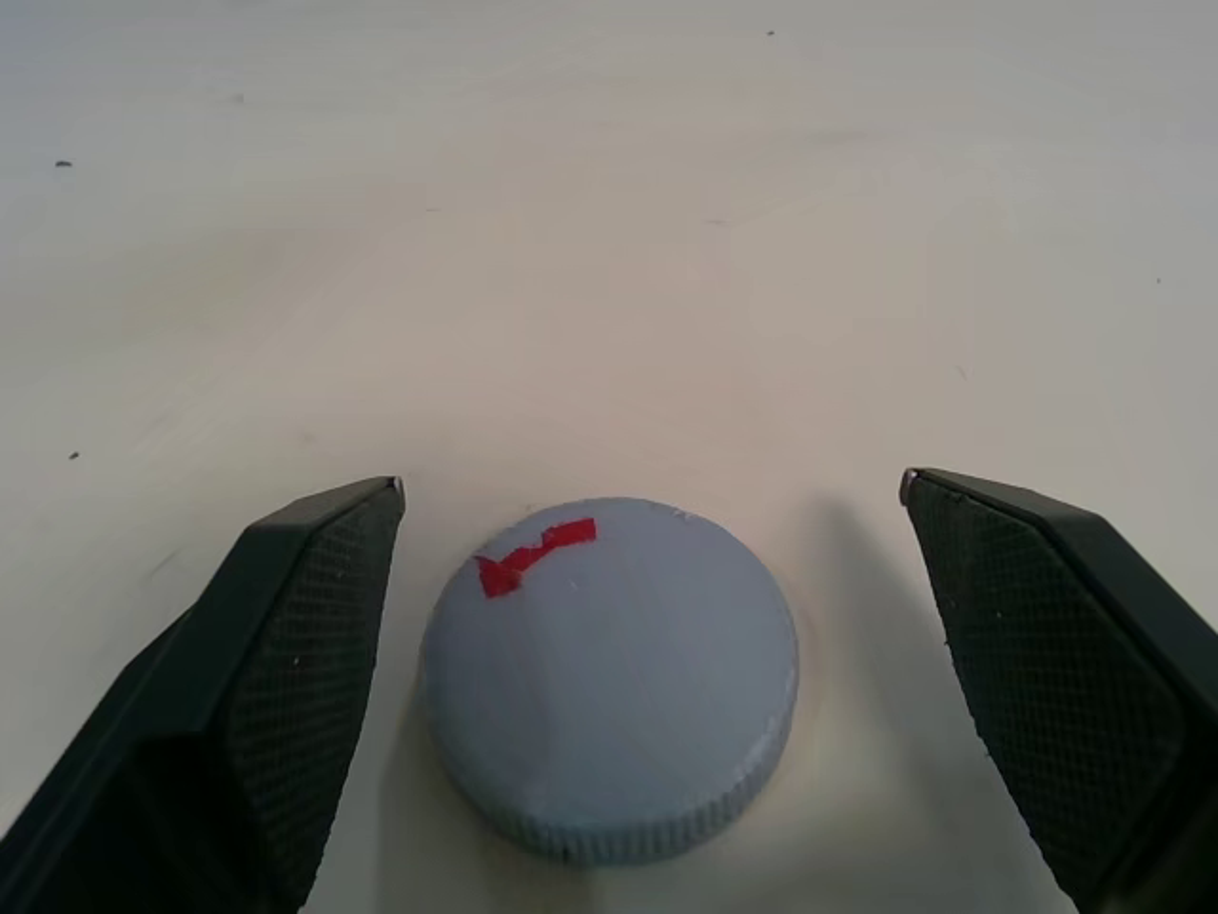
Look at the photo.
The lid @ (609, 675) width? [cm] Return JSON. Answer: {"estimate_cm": 4.3}
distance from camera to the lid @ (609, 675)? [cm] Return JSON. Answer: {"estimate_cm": 8.2}
